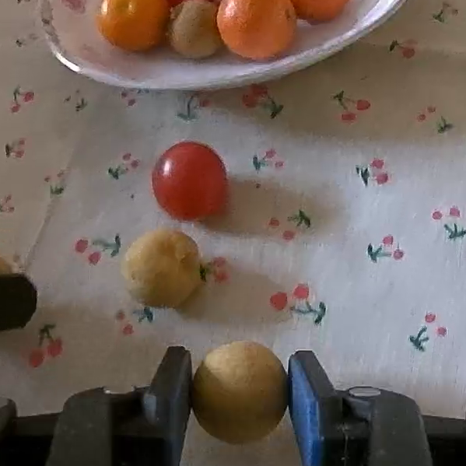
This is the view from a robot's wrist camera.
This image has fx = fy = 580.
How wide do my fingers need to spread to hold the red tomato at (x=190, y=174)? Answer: 0.028 metres
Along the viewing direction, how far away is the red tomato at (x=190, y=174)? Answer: 0.205 metres
